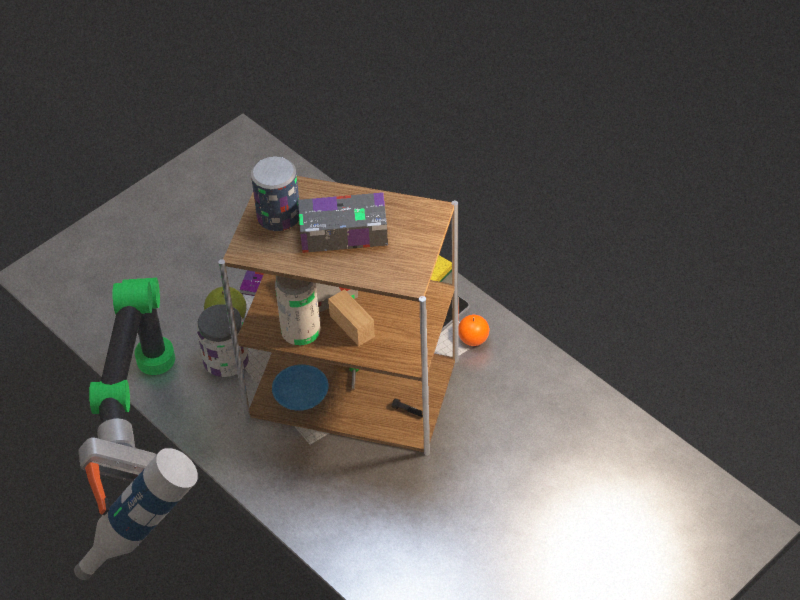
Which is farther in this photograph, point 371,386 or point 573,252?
point 573,252

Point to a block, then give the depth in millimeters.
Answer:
[351, 317], 2848 millimeters

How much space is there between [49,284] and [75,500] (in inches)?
25.57

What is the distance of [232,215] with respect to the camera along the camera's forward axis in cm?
338.2

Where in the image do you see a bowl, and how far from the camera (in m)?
(300, 387), 3.073 m

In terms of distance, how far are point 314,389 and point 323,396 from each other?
0.044 m

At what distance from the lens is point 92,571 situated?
2.736 m

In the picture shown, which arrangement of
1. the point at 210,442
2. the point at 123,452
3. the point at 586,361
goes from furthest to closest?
1. the point at 586,361
2. the point at 210,442
3. the point at 123,452

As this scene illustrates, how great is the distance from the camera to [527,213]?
4239 mm

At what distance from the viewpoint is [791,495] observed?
144.20 inches

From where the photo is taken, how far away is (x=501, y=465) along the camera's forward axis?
296.3 centimetres

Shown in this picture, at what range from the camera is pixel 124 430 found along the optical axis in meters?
2.775

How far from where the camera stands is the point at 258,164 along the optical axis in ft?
8.888

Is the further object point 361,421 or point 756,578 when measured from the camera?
point 361,421

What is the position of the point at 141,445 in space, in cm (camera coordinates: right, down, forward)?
(-59.6, 33.5, 380.2)

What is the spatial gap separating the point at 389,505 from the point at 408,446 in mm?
125

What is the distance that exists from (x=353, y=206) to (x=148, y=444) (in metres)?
1.289

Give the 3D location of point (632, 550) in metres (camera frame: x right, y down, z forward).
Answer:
(0.401, 0.432, 2.842)

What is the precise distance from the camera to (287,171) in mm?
2697
